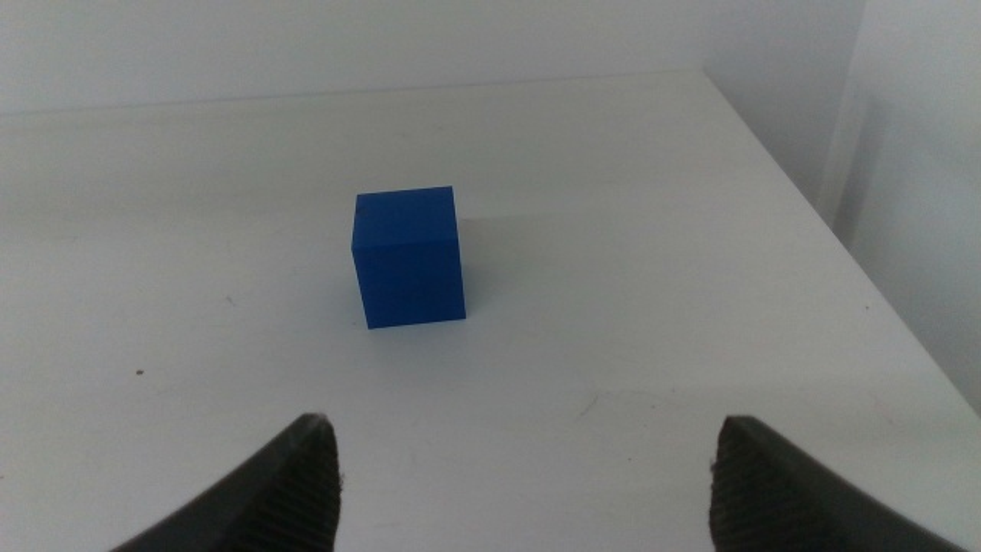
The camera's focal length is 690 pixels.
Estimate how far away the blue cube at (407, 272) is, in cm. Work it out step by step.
Actual size ≈ 7.0 cm
Edge pixels: (399, 190), (413, 324)
Apparent size = √((413 - 399)² + (324 - 190)²) = 135 px
Distance from the camera = focal length × actual size / apparent size = 690 × 7.0 / 135 = 35.8 cm
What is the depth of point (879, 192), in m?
0.585
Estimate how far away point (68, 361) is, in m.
0.346
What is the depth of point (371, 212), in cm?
34.7
